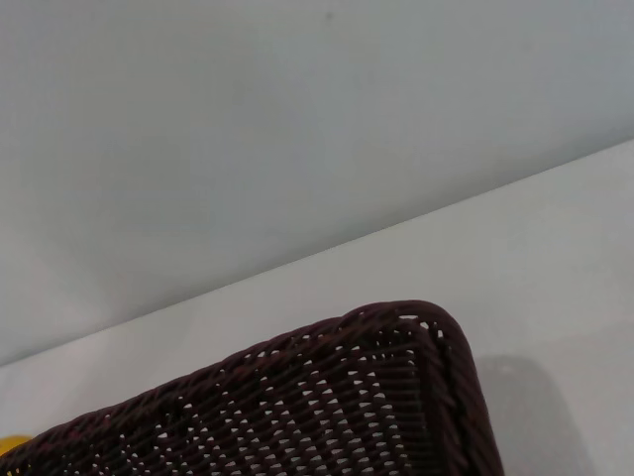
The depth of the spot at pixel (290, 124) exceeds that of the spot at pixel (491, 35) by 2 inches.
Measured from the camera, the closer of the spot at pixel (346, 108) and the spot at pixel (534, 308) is the spot at pixel (534, 308).
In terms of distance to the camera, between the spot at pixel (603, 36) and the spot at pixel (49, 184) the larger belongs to the spot at pixel (49, 184).
